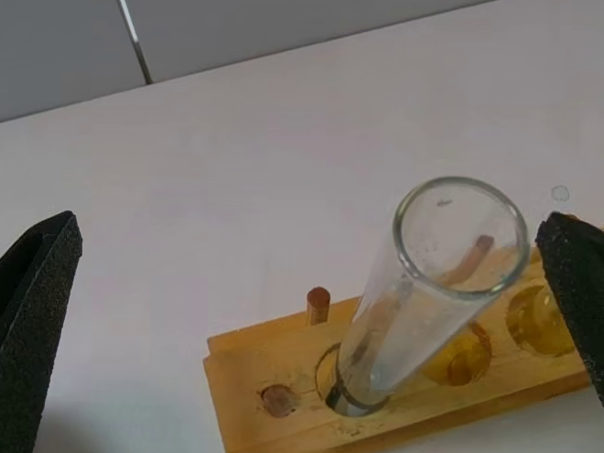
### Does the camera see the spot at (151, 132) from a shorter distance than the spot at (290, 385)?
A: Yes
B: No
B

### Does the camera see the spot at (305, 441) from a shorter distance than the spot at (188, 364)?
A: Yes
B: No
A

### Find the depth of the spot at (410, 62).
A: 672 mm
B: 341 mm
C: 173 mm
B

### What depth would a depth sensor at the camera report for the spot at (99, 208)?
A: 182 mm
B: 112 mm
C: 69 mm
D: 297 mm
D

